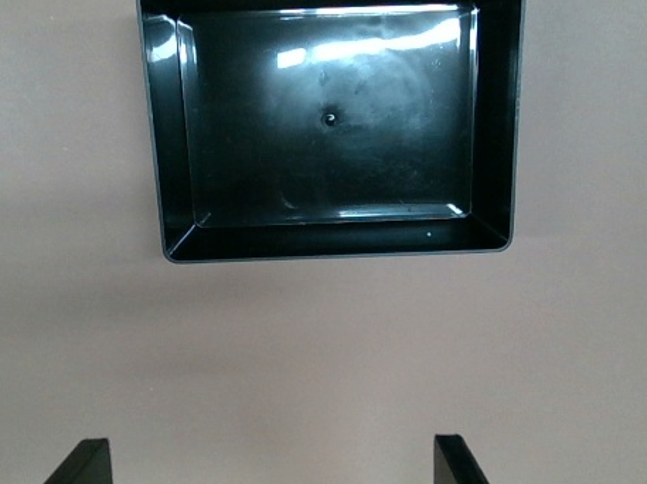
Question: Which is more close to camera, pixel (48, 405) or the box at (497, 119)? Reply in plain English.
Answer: the box at (497, 119)

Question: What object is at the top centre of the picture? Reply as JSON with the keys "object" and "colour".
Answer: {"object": "tray", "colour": "black"}

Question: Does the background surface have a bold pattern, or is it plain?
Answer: The background surface is plain, with only soft, faint shading.

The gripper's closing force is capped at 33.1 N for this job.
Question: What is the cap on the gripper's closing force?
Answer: 33.1 N

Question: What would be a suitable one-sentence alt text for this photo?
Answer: An empty, glossy black tray sits on a plain surface, with two dark gripper tips at the bottom edge.

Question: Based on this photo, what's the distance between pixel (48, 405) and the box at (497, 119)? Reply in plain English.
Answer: Around 598 millimeters, point to point.

